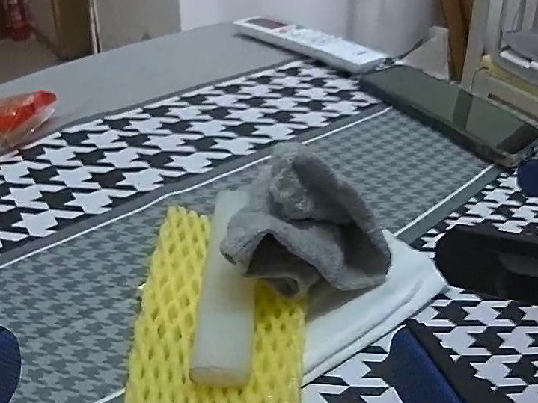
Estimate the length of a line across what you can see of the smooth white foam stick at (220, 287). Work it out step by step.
Real span ≈ 2.2 cm
Endpoints: (200, 286), (254, 290)
Span in pixels = √((254 - 200)² + (290 - 286)²) = 54 px
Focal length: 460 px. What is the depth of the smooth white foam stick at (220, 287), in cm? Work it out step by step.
Depth = focal length · real span / span in pixels = 460 · 2.2 / 54 = 18.7 cm
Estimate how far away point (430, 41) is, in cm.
183.6
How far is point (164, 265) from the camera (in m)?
0.202
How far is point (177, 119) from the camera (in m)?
0.359
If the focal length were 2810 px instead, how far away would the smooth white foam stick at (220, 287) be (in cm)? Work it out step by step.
Depth = focal length · real span / span in pixels = 2810 · 2.2 / 54 = 114.5 cm
